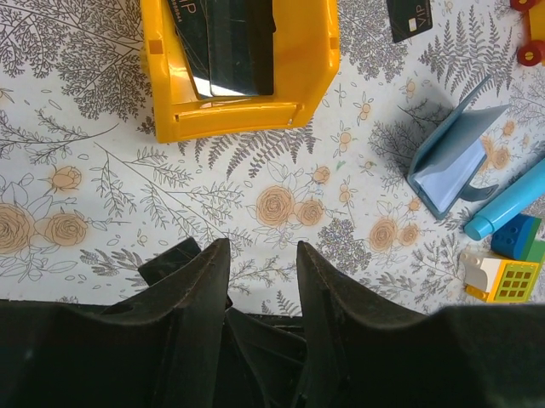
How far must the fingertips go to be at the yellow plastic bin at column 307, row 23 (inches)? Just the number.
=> 6.5
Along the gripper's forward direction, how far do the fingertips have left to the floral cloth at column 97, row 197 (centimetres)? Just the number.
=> 8.7
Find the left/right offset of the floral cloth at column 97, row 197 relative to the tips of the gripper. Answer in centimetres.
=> 12.8 left
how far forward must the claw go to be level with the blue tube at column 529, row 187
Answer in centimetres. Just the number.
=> 21.5
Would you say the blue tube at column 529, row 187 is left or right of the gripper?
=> right
